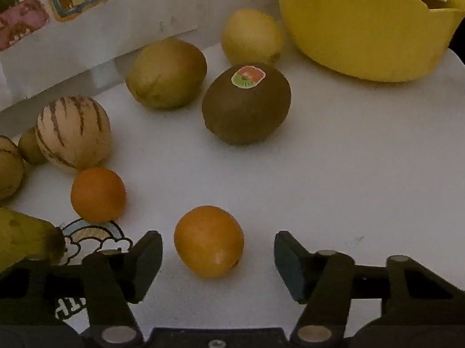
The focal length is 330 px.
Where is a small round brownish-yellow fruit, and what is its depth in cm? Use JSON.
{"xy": [207, 236], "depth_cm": 15.1}
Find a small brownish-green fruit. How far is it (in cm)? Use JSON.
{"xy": [247, 103], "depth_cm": 20.2}
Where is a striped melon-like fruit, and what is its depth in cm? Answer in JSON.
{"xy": [73, 131], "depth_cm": 19.1}
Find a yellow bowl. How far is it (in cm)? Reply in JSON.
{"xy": [365, 33], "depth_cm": 22.3}
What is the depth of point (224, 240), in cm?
15.1
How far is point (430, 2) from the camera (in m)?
0.25
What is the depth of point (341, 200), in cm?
19.2
